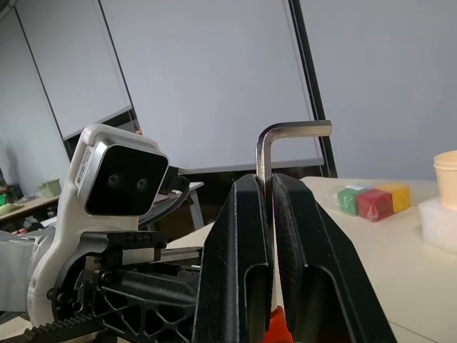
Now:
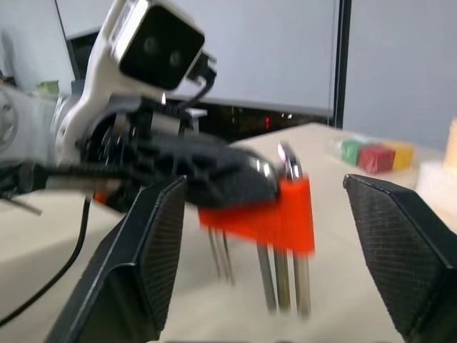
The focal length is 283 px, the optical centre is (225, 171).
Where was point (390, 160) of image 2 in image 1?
[389, 203]
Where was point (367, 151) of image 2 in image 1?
[363, 199]
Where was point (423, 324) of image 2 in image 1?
on the gripper
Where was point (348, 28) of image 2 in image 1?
[315, 84]
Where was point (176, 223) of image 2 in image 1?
on the gripper
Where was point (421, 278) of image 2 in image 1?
on the gripper
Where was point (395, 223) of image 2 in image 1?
on the gripper
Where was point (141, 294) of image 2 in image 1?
on the gripper
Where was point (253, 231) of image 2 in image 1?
out of view
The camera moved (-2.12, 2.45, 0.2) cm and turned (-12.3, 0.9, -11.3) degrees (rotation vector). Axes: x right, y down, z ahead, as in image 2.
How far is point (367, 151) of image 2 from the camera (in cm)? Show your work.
In image 1: (363, 199)
Lens distortion: small
With the camera's turn undone = (363, 199) rotated by (12.3, -0.9, 11.3) degrees = (354, 164)
Parallax in x = 354 − 367 = -13 px
Pixels from centre = 354 − 225 = 129 px
Depth = (focal length × move right − pixels from centre × move ahead) ÷ parallax = (283 × (-2.12) − 129 × 0.2) ÷ (-13) = (-599.96 − 25.8) ÷ (-13) = -625.76 ÷ (-13) = 48.1 cm
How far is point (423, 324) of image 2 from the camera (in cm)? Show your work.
In image 1: it moves with the camera, so can't triangulate
Depth ≈ 6.3 cm
